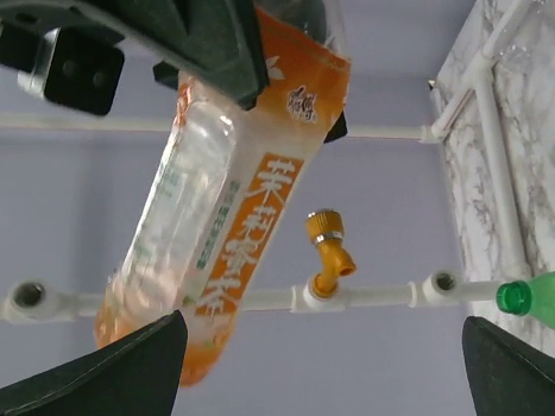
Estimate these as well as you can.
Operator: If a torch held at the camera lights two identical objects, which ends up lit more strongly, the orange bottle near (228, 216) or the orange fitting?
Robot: the orange bottle
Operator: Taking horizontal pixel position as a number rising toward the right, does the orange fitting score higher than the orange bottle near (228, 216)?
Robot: yes
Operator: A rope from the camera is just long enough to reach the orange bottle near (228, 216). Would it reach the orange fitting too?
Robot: no
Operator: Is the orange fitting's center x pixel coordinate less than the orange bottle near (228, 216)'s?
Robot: no
